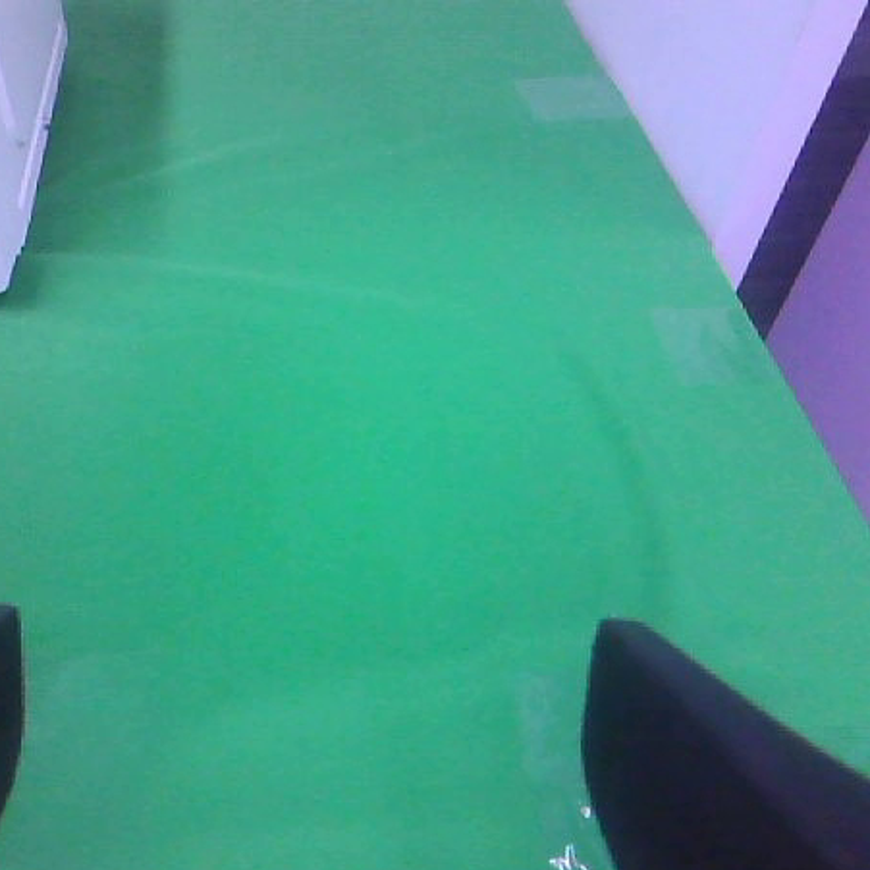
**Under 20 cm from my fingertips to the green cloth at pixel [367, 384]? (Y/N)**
N

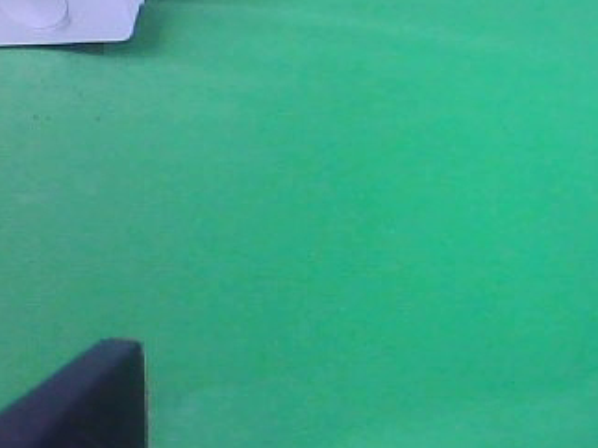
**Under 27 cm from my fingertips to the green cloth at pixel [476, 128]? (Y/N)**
N

